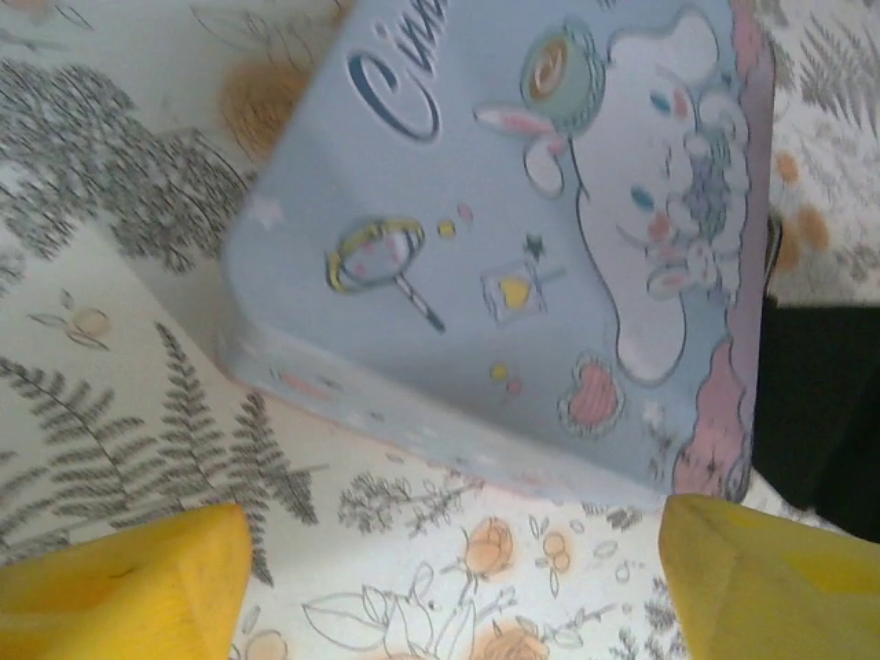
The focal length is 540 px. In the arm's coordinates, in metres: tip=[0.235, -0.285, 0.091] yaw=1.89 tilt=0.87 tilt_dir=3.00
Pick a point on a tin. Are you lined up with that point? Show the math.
Tin: at (524, 234)
Going straight down, the gripper lands at: (337, 516)
Gap right in the image ≈ 0.019 m
Gap up in the image ≈ 0.060 m
Image right, in the arm's axes = (cos(yaw), sin(yaw)) = (cos(1.89), sin(1.89)) = (-0.314, 0.949)
Image up, in the arm's axes = (-sin(yaw), cos(yaw)) = (-0.949, -0.314)
Move = gap right × image right + gap up × image up = 0.019 × (-0.314, 0.949) + 0.060 × (-0.949, -0.314) = (-0.063, -0.001) m
New position = tip + move = (0.235, -0.285) + (-0.063, -0.001) = (0.172, -0.286) m
Length of the move = √((-0.063)² + (-0.001)²) = 0.063 m
Lined up (within 0.02 m)? 0.063 ≥ 0.02, so no
